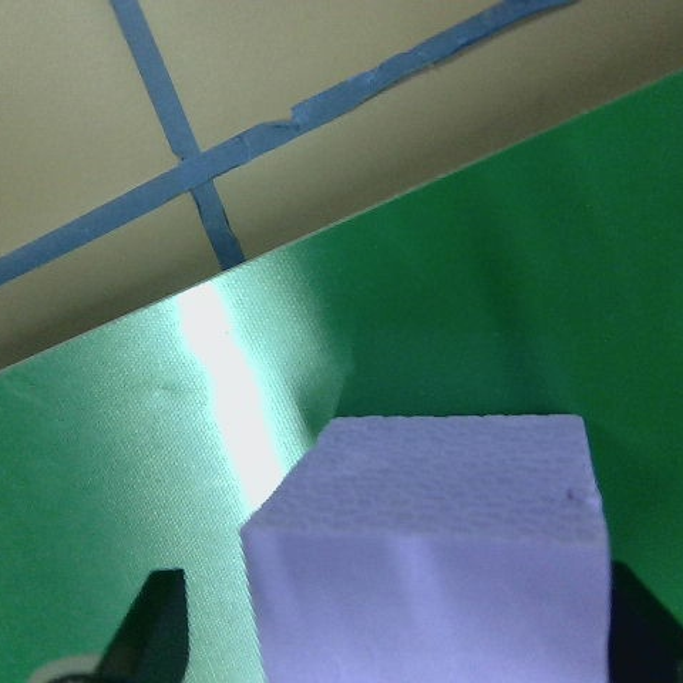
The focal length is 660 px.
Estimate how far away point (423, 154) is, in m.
0.218
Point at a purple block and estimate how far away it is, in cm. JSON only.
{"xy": [427, 548], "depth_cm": 11.4}
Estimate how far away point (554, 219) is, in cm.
14.6
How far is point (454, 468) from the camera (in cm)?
13.6
